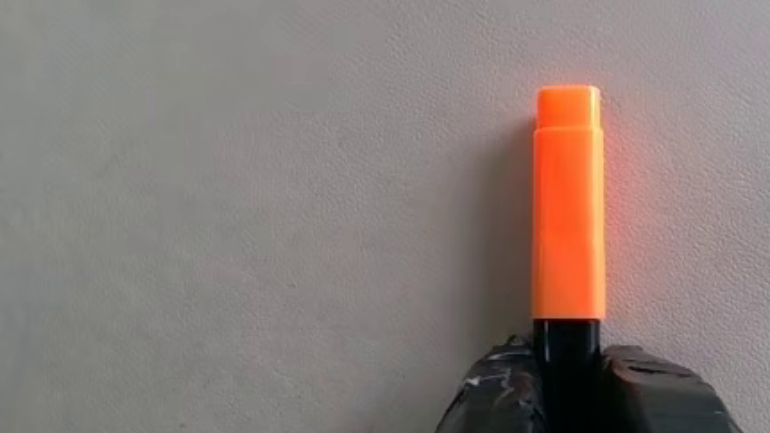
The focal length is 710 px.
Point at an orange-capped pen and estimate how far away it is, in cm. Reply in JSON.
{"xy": [568, 203], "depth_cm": 9.8}
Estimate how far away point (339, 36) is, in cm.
10.1
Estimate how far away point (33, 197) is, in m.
0.10
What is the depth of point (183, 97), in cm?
10.1
